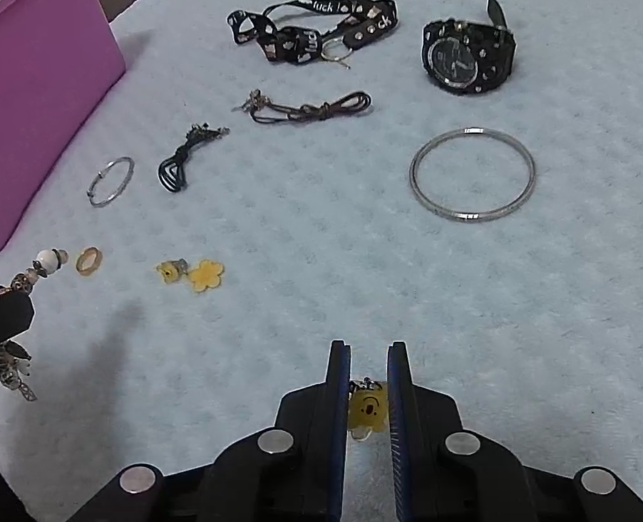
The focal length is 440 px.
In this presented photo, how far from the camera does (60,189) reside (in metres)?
0.36

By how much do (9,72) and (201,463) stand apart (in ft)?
1.26

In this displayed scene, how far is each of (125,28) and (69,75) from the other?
0.931ft

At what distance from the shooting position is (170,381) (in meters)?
0.21

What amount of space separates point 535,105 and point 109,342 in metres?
0.30

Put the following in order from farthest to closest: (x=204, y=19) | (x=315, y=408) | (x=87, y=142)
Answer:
(x=204, y=19) > (x=87, y=142) > (x=315, y=408)

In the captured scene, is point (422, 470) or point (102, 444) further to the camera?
point (102, 444)

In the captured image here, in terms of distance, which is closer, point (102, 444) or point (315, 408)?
point (315, 408)

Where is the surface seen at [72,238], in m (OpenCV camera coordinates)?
(-0.198, -0.017, 0.307)

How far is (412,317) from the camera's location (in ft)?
0.64

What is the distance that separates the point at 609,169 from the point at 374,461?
199 mm

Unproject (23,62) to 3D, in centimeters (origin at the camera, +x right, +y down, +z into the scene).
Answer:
(-29.8, -19.1, 32.4)

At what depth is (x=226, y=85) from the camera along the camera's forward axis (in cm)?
36.8

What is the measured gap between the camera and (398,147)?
0.26 m

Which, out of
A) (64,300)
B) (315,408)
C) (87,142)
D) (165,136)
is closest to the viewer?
(315,408)

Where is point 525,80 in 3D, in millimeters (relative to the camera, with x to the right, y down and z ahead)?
(142, -129, 267)

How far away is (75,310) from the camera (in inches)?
10.28

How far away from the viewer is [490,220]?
211mm

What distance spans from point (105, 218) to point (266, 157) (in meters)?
0.14

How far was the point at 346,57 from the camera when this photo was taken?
0.34 m

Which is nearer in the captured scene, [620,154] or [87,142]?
[620,154]

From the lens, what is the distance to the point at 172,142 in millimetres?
339

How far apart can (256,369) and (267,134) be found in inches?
6.88
